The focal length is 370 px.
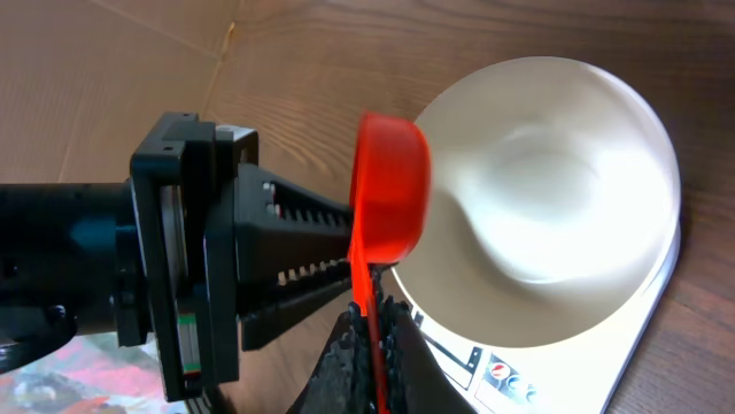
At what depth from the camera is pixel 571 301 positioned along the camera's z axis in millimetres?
225

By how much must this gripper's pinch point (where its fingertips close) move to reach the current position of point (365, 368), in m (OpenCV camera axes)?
(0.001, -0.004, -0.024)

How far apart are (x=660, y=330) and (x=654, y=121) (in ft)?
0.472

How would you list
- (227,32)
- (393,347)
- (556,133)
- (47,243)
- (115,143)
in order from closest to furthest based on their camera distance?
(393,347)
(47,243)
(556,133)
(115,143)
(227,32)

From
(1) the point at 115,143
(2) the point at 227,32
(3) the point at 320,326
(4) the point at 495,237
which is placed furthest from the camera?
(2) the point at 227,32

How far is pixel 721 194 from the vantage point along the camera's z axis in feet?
0.727

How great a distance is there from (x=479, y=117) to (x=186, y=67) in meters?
0.732

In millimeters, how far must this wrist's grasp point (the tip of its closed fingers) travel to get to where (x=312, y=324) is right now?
383

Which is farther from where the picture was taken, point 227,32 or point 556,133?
point 227,32

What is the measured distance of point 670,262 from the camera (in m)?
0.221

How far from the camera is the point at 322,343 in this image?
0.439m

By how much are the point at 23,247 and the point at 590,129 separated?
273mm

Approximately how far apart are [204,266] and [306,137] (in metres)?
0.432

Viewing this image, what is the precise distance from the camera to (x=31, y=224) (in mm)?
116

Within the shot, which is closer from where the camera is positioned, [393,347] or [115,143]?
[393,347]

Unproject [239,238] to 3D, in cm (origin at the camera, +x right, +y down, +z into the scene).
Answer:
(-4.0, 1.1, 11.9)

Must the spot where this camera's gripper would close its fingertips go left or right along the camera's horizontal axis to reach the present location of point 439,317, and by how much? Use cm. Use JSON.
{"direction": "right", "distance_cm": 4.7}

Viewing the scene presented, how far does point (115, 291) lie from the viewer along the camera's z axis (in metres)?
0.118

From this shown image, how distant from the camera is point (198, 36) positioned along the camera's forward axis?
0.773 metres

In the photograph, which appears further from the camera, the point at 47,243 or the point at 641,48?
the point at 641,48

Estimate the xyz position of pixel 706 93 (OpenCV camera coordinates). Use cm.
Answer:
(21.8, -7.1, 23.5)

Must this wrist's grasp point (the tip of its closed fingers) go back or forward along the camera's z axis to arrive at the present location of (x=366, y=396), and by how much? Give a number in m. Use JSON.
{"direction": "back", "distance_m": 0.033}

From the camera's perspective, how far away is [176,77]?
77.8 centimetres

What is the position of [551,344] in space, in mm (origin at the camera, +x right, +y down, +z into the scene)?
(90, 67, 177)

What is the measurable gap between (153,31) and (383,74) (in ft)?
1.795

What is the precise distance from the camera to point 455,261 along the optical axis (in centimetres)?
28.0

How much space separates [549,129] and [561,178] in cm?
3.4
